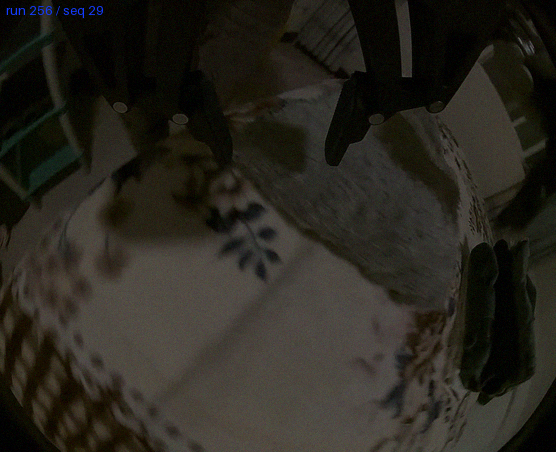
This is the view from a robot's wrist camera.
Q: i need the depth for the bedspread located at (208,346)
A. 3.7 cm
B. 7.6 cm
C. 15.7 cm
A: B
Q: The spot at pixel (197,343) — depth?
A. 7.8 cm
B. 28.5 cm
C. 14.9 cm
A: A
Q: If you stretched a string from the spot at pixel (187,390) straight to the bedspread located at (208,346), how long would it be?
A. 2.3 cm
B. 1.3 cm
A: A
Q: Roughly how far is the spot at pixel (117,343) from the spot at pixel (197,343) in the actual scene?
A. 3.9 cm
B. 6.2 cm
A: A
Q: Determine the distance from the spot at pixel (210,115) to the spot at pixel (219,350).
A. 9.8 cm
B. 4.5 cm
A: A
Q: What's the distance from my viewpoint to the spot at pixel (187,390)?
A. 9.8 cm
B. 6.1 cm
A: B
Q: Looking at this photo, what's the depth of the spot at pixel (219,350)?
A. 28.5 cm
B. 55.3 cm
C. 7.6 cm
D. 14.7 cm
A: C
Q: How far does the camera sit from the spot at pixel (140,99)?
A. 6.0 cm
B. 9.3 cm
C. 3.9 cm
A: A
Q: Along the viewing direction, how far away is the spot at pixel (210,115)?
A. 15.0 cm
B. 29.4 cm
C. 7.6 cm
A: C
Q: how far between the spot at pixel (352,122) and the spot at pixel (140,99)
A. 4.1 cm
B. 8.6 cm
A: B
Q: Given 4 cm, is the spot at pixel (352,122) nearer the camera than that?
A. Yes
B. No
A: B
